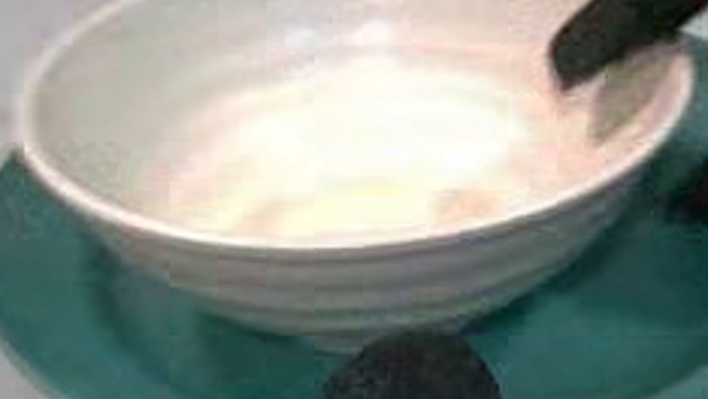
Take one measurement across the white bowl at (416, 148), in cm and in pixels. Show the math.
Actual size ≈ 14.4 cm
Opposite edges: (22, 148), (658, 148)
Size in pixels = 658 - 22 = 636 px
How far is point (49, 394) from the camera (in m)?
0.252
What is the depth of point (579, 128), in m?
0.337
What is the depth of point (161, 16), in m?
0.333
